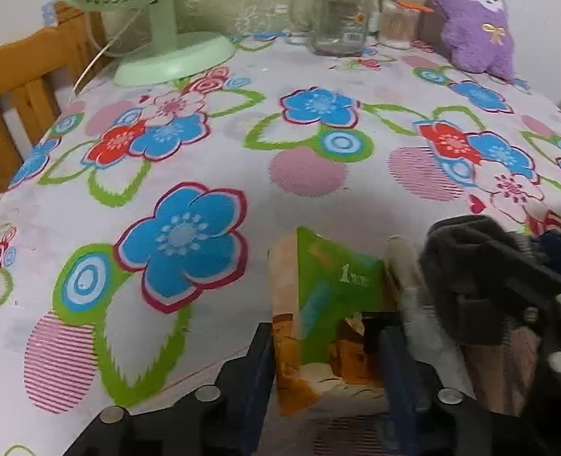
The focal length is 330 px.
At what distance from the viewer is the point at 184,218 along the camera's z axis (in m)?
0.196

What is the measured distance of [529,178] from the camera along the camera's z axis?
0.715 ft

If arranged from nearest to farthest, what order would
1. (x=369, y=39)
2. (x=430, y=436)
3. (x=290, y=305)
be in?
(x=430, y=436)
(x=290, y=305)
(x=369, y=39)

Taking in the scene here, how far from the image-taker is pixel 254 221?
0.629 ft

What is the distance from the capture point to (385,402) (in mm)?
101

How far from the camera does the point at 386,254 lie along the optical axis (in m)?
0.149

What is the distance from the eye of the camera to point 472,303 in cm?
10.3

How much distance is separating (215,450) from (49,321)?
14.8 cm

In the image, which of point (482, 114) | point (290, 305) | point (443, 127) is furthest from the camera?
point (482, 114)

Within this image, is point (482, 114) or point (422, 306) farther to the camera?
point (482, 114)

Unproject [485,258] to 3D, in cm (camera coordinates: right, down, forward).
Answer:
(7.0, 1.0, 9.6)

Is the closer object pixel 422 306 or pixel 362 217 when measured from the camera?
pixel 422 306

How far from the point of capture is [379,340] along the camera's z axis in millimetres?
105

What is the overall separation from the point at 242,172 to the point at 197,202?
1.53 inches

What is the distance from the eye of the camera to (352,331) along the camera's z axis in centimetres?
11.2

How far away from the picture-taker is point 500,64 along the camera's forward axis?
36.8 cm

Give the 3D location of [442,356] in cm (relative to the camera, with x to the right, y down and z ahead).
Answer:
(6.2, 4.9, 10.8)

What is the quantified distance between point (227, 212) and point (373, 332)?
0.382ft

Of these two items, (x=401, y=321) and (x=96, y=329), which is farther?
(x=96, y=329)

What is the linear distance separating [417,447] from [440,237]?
7.7 cm

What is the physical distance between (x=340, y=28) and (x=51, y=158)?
36.1 centimetres

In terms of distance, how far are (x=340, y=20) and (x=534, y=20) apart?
472 mm

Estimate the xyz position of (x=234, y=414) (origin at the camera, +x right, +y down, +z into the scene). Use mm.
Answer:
(-13, 46, 71)
